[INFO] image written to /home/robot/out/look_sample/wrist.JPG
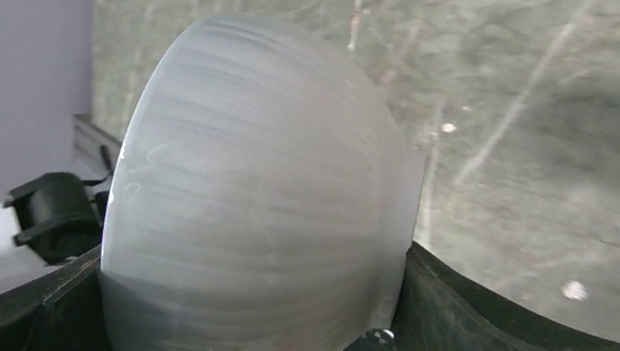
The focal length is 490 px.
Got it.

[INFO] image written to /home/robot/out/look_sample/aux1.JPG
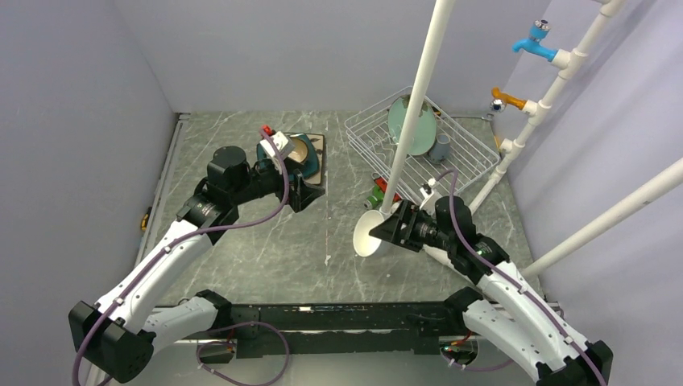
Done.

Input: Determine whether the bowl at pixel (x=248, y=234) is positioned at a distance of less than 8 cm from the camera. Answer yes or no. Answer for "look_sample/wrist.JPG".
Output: no
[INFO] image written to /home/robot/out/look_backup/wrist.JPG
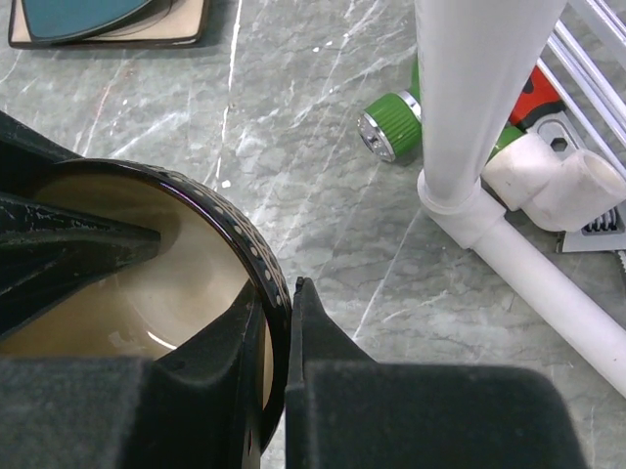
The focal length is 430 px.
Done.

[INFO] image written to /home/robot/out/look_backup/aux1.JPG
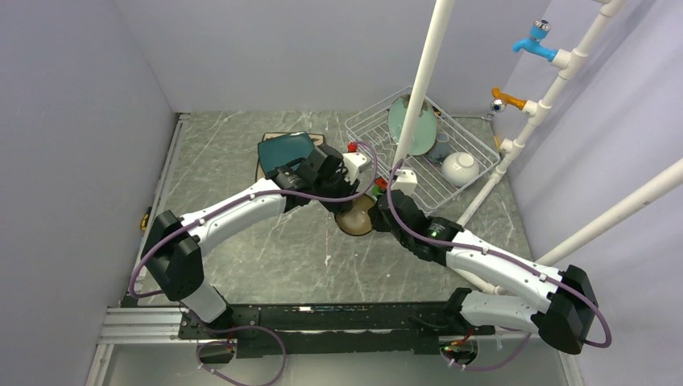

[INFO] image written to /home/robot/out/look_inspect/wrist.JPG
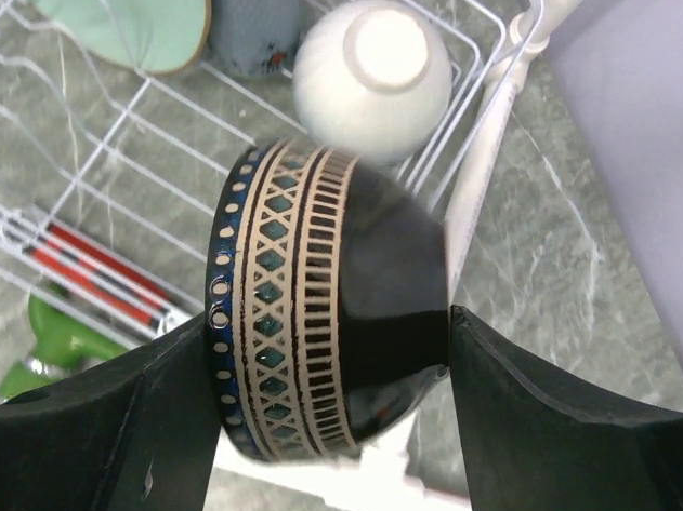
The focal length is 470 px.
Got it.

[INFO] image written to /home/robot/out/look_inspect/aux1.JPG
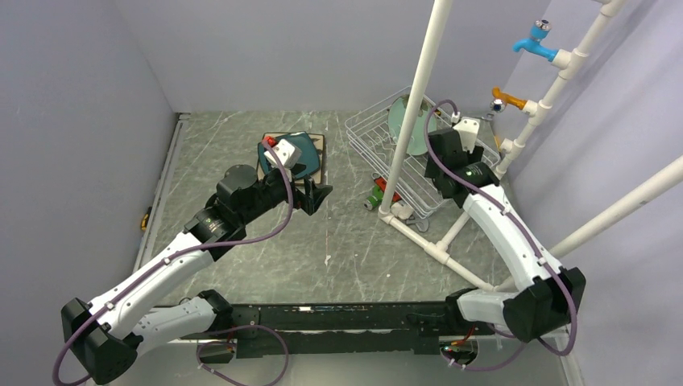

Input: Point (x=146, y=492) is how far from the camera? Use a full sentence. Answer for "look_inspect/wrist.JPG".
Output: The image puts point (x=146, y=492) at a depth of 8.7 cm.
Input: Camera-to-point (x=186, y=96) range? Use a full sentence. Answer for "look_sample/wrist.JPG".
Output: Point (x=186, y=96) lies at roughly 10.8 cm from the camera.
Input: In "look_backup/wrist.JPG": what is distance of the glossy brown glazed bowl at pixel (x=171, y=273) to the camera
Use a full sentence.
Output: The depth of the glossy brown glazed bowl at pixel (x=171, y=273) is 17.1 cm.
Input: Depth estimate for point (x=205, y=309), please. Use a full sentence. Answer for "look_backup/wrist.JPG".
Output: The depth at point (x=205, y=309) is 17.2 cm.
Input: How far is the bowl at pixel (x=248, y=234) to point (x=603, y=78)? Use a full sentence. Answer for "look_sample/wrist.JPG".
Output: The distance of the bowl at pixel (x=248, y=234) from point (x=603, y=78) is about 20.0 cm.
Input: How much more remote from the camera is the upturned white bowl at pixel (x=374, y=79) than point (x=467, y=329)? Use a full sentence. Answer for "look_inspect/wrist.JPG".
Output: Compared with point (x=467, y=329), the upturned white bowl at pixel (x=374, y=79) is farther from the lens by 17.6 cm.
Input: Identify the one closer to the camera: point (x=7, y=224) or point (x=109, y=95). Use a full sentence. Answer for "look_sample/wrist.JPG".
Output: Between point (x=7, y=224) and point (x=109, y=95), the one more in the foreground is point (x=7, y=224).
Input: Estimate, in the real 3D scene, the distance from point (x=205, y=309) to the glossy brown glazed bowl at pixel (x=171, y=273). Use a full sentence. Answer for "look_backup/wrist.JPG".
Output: Measured point to point, point (x=205, y=309) and the glossy brown glazed bowl at pixel (x=171, y=273) are 2.0 cm apart.
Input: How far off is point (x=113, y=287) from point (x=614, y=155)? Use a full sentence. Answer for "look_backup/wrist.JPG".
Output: The 3D distance between point (x=614, y=155) and point (x=113, y=287) comes to 27.9 cm.
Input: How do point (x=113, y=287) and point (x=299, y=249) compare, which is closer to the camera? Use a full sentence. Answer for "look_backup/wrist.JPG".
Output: Comparing point (x=113, y=287) with point (x=299, y=249), the nearer to the camera is point (x=113, y=287).
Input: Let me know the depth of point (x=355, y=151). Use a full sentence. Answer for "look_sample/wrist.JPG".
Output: The z-distance from the camera to point (x=355, y=151) is 11.5 cm.
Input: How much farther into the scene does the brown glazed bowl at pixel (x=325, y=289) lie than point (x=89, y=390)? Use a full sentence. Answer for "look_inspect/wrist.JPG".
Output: The brown glazed bowl at pixel (x=325, y=289) sits deeper in the scene than point (x=89, y=390), by 3.3 cm.
